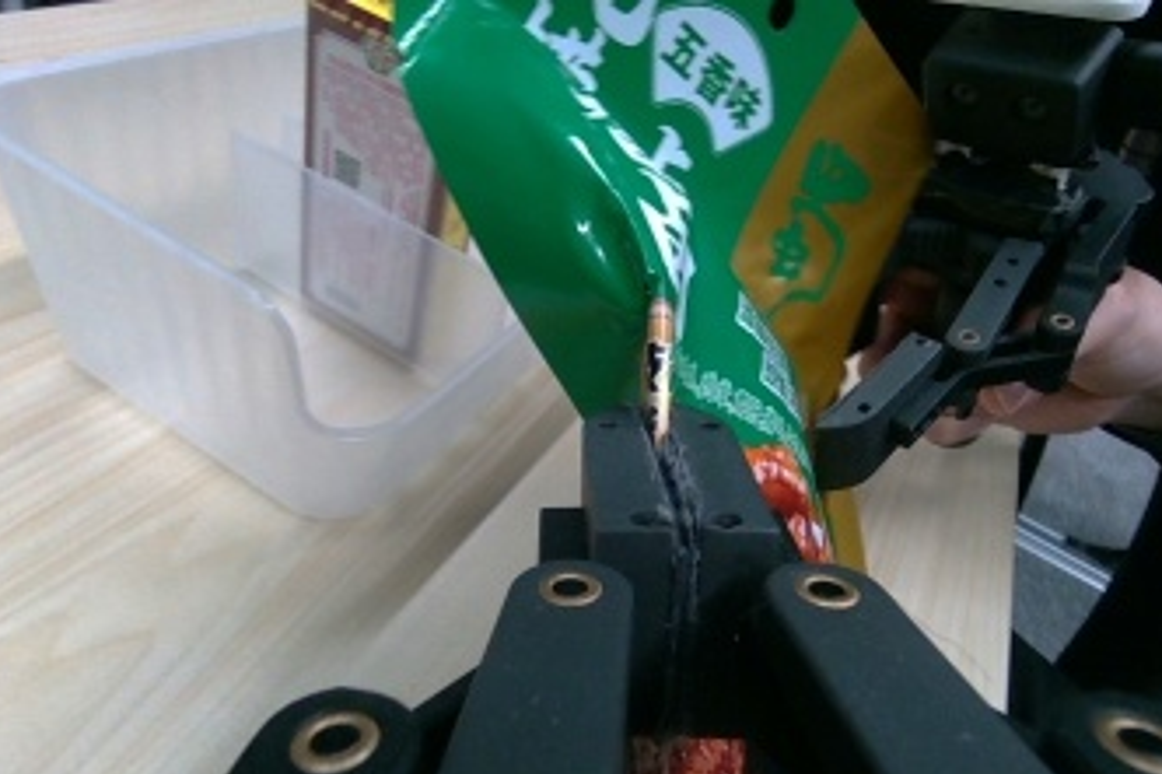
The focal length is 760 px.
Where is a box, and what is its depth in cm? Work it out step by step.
Location: (145, 138)
Edges: (89, 57), (405, 485)
Size in the image = sqrt((405 - 89)**2 + (485 - 57)**2) = 532 px
Real size ~ 16.4 cm
Distance from the camera = focal length * real size / size in the image = 760 * 16.4 / 532 = 23.4 cm
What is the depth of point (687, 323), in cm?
13.6
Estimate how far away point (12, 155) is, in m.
0.20
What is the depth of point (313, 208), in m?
0.28
